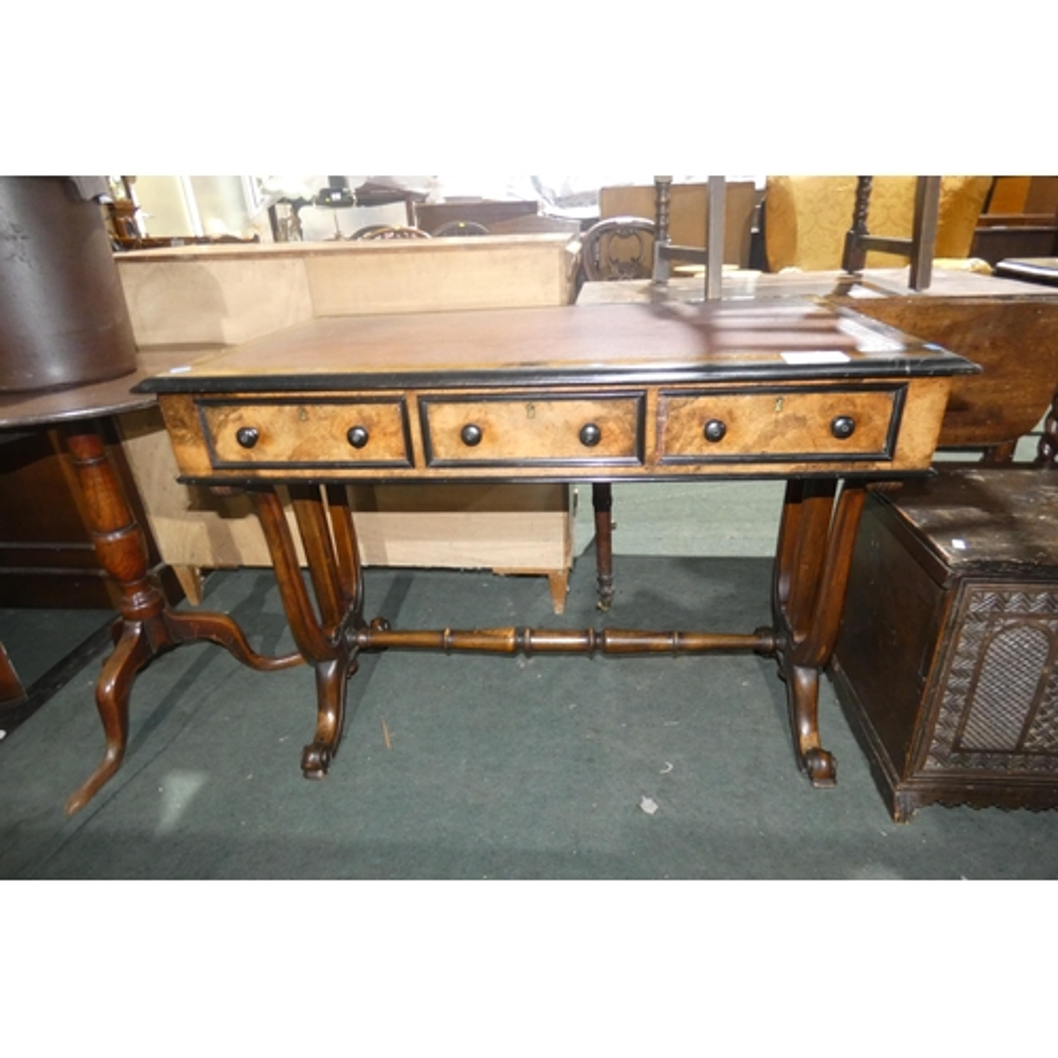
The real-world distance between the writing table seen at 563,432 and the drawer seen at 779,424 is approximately 0.27 m.
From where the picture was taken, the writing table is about 1.06 m away.
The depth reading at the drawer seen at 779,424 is 1.03 m.
